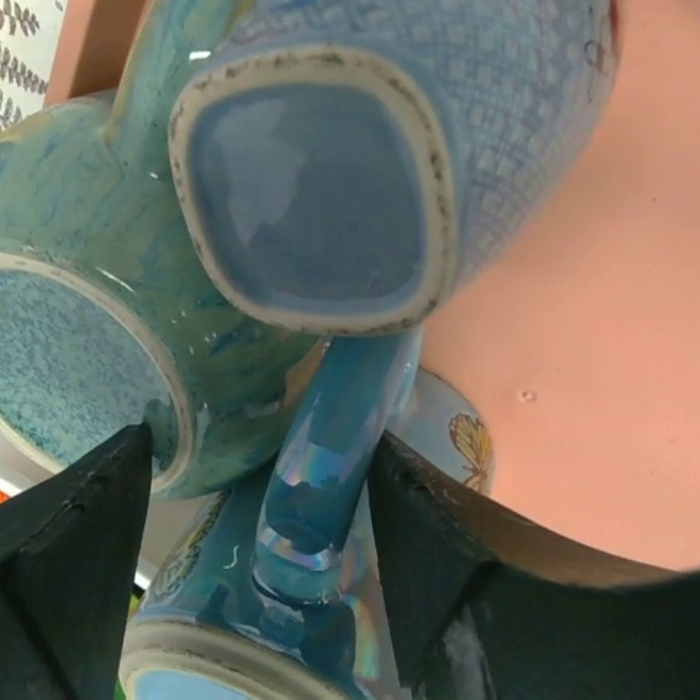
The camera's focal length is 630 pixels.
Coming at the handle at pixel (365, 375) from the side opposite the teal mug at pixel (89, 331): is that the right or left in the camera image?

right

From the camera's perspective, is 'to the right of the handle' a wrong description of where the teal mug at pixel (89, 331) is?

yes

